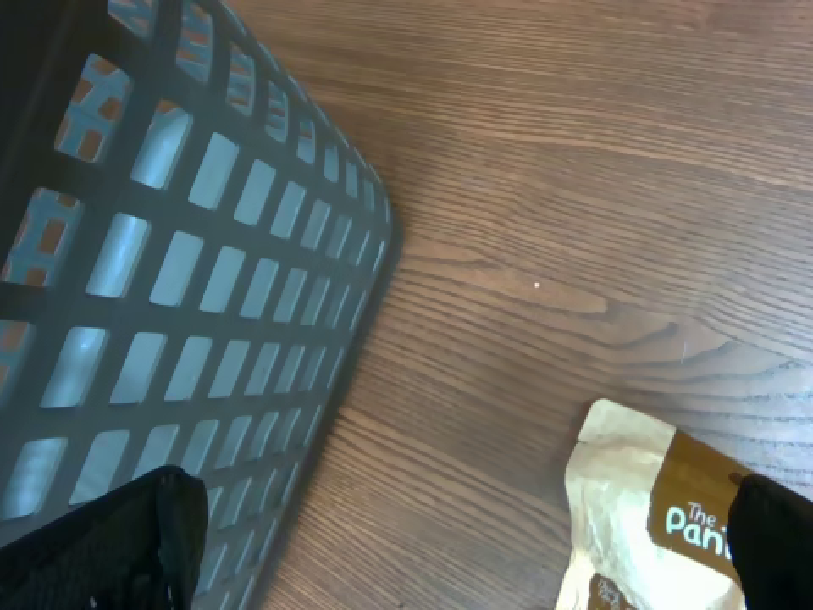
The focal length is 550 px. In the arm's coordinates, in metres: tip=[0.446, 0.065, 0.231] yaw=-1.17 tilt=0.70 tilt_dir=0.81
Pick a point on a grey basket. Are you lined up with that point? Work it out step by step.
Grey basket: at (173, 290)
Going straight down, the gripper lands at: (586, 438)
Error right in the image ≈ -0.121 m
Error up in the image ≈ 0.055 m
Image right, in the arm's axes = (cos(yaw), sin(yaw)) = (cos(-1.17), sin(-1.17)) = (0.390, -0.921)
Image up, in the arm's axes = (-sin(yaw), cos(yaw)) = (0.921, 0.390)
Move = error right × image right + error up × image up = -0.121 × (0.390, -0.921) + 0.055 × (0.921, 0.390) = (0.003, 0.133) m
Goal = tip + move = (0.446, 0.065) + (0.003, 0.133) = (0.449, 0.198) m
Distance to move = √(0.003² + 0.133²) = 0.133 m
Lined up (within 0.02 m)? 0.133 ≥ 0.02, so no
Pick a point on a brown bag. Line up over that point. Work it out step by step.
Brown bag: at (647, 507)
Going straight down, the gripper lands at: (586, 438)
Error right in the image ≈ 0.029 m
Error up in the image ≈ -0.031 m
Image right, in the arm's axes = (cos(yaw), sin(yaw)) = (cos(-1.17), sin(-1.17)) = (0.390, -0.921)
Image up, in the arm's axes = (-sin(yaw), cos(yaw)) = (0.921, 0.390)
Move = error right × image right + error up × image up = 0.029 × (0.390, -0.921) + (-0.031) × (0.921, 0.390) = (-0.017, -0.039) m
Goal = tip + move = (0.446, 0.065) + (-0.017, -0.039) = (0.429, 0.026) m
Distance to move = √((-0.017)² + (-0.039)²) = 0.043 m
Lined up already (within 0.02 m)? 0.043 ≥ 0.02, so no
